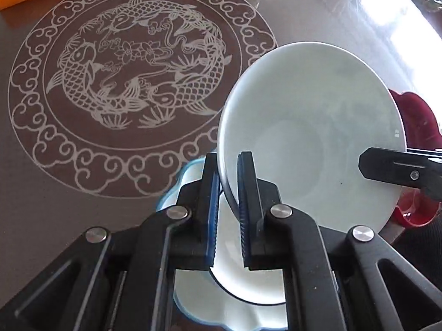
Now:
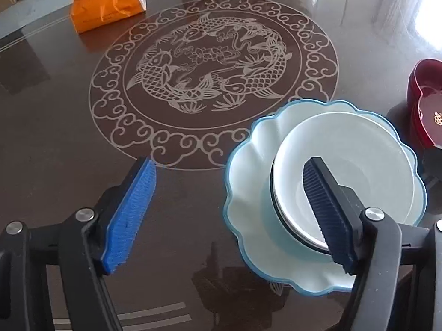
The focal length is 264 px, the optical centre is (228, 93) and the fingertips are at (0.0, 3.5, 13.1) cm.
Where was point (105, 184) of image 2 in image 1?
[31, 216]
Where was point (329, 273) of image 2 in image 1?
[256, 313]
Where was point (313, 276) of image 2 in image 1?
[242, 316]
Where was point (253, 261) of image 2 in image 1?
[184, 305]
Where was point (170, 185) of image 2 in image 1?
[95, 217]
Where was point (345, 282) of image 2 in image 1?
[272, 321]
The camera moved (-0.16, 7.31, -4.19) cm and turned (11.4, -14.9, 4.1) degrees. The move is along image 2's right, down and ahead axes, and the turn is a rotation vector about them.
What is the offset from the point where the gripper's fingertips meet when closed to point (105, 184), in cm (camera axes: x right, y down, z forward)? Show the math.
Match in image 1: (31, 216)
Lens distortion: too large to triangulate
Estimated depth ≈ 25.2 cm
Right of the camera ≈ -13.3 cm
Down from the camera ≈ 9.9 cm
Offset = (right, down, depth) − fingertips = (-13.3, 9.9, 25.2) − (0.0, 3.5, 13.1) = (-13.3, 6.4, 12.1) cm
Between the fingers? no
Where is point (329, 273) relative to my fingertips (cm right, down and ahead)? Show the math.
Match in image 1: (256, 313)
Lens distortion: too large to triangulate
Estimated depth ≈ 14.9 cm
Right of the camera ≈ 7.3 cm
Down from the camera ≈ 13.1 cm
Offset = (right, down, depth) − fingertips = (7.3, 13.1, 14.9) − (0.0, 3.5, 13.1) = (7.3, 9.6, 1.8) cm
Between the fingers? no
